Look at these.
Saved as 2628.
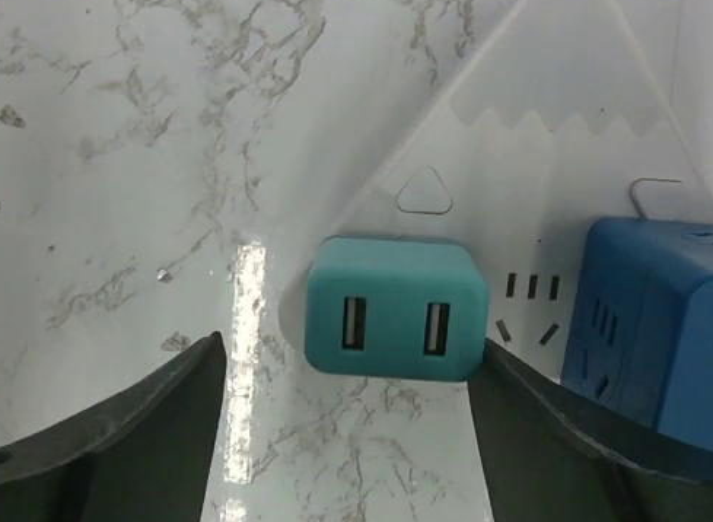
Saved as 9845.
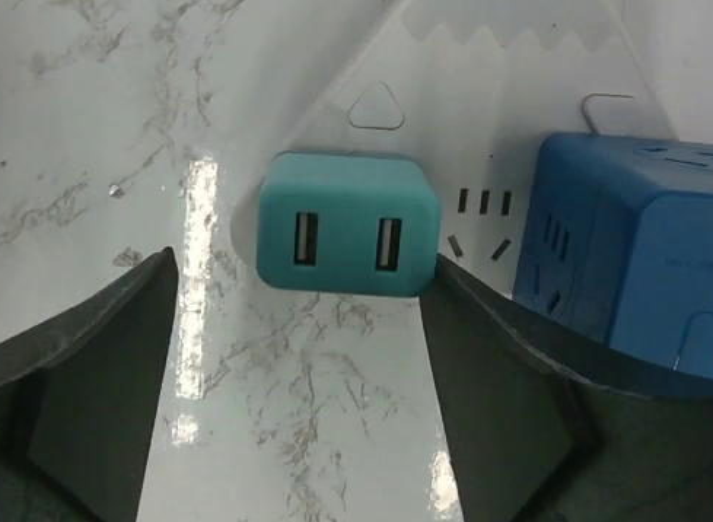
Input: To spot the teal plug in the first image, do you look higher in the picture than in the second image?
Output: no
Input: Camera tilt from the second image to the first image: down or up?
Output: up
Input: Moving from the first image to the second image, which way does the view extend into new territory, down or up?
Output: down
